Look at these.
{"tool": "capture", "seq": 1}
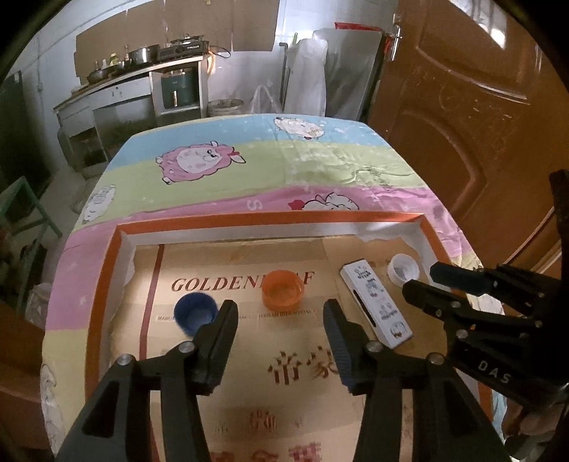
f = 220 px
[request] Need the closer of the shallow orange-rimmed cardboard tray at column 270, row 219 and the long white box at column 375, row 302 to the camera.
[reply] the long white box
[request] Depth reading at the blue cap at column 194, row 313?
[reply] 137 mm
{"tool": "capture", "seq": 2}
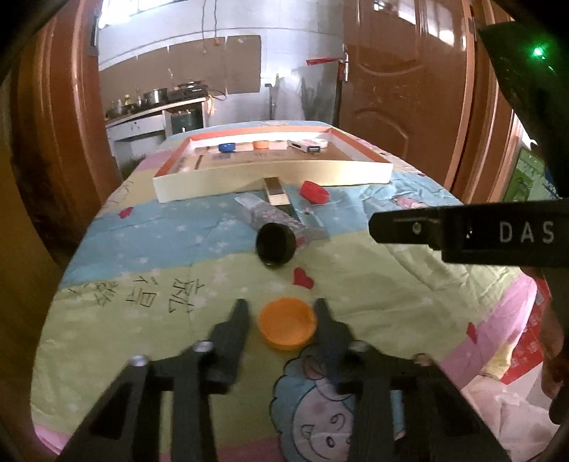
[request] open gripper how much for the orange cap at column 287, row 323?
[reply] 30 mm
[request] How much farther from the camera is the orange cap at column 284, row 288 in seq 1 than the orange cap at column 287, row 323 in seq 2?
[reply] 45 mm
